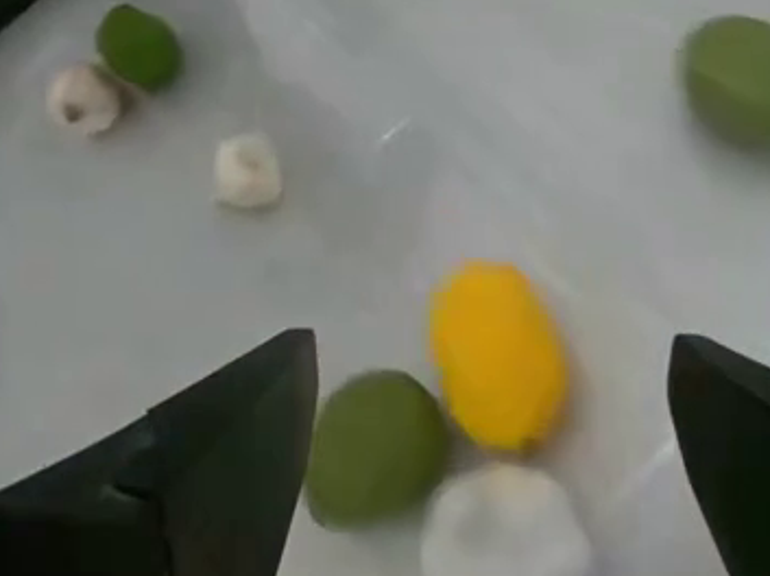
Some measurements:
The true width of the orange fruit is 45 mm.
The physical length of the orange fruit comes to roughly 70 mm.
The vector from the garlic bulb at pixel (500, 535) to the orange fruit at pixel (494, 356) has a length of 56 mm.
